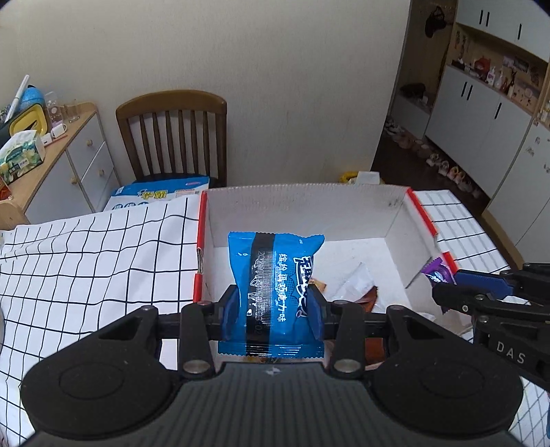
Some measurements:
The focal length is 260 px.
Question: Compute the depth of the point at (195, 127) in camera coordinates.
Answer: Roughly 35.5 inches.

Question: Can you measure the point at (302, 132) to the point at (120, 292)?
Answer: Somewhere around 39.5 inches.

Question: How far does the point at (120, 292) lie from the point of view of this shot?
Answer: It's about 11.7 inches away.

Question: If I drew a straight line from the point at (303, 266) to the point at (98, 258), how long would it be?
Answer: Approximately 13.6 inches.

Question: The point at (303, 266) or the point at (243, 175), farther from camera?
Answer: The point at (243, 175) is more distant.

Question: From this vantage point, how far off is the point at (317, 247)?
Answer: Approximately 6.5 inches.

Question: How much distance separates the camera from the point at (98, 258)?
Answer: Approximately 13.2 inches.

